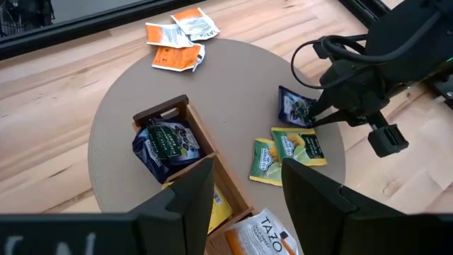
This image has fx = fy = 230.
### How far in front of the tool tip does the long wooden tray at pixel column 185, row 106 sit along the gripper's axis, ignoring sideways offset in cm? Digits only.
19.1

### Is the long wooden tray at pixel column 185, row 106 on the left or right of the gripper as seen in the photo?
left

